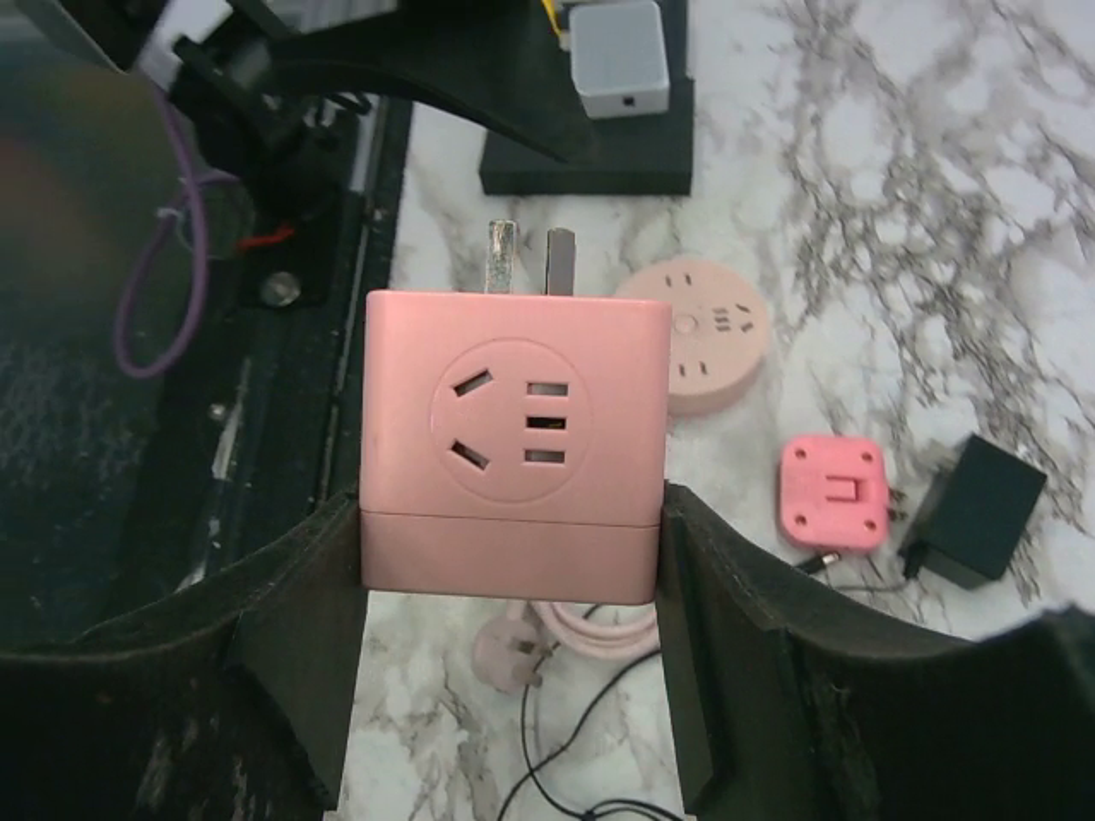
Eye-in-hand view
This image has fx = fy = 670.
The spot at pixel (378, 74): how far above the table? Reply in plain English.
Its height is 0.234 m.
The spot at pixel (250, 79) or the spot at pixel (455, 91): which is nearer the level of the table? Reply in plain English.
It's the spot at pixel (250, 79).
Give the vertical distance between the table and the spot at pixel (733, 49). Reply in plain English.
It's 0.000 m up.
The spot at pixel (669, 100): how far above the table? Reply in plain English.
It's 0.025 m up.
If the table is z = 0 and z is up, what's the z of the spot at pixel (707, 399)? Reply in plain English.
It's 0.019 m up.
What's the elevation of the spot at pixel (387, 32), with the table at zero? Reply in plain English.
Its height is 0.241 m.
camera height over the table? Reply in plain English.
The camera is at 0.388 m.
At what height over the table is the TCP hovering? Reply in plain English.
The tips are 0.246 m up.
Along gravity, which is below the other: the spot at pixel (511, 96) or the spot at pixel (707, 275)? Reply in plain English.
The spot at pixel (707, 275) is lower.
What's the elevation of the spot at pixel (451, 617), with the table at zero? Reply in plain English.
Its height is 0.000 m.
